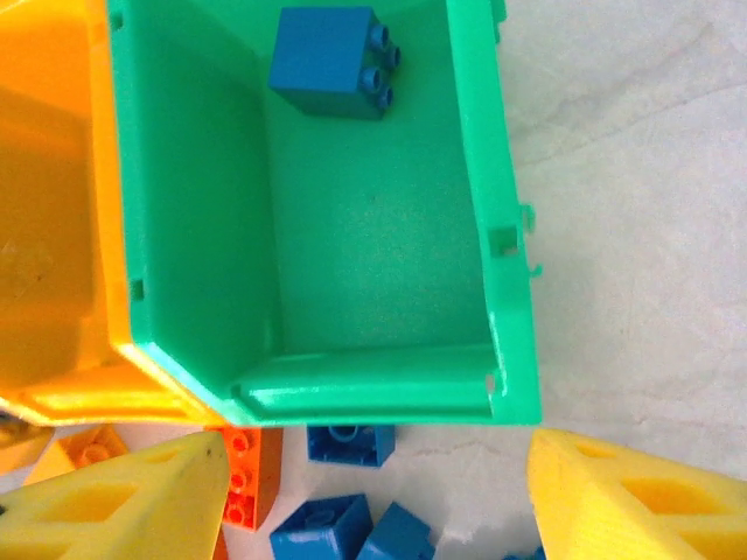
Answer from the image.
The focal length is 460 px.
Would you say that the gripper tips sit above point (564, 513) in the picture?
Yes.
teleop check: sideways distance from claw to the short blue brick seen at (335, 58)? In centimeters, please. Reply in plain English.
I need to move sideways to line up with the short blue brick seen at (335, 58), and the move is 1.4 cm left.
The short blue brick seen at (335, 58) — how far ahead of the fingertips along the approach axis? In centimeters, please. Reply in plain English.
Measured along the approach axis, the fingertips are short of the short blue brick seen at (335, 58) by 12.0 cm.
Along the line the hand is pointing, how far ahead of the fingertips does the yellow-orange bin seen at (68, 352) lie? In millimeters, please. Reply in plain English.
Ignoring sideways offset, the yellow-orange bin seen at (68, 352) is ahead of the fingertips along the gripper's pointing direction by 125 mm.
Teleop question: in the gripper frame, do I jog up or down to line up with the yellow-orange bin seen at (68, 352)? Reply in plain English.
In the tool frame, the vertical direction toward the yellow-orange bin seen at (68, 352) is down.
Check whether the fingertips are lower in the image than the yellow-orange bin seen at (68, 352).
Yes.
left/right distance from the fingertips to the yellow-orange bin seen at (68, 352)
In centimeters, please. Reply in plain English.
The sideways correction needed to align the end effector with the yellow-orange bin seen at (68, 352) is 15.6 cm left.
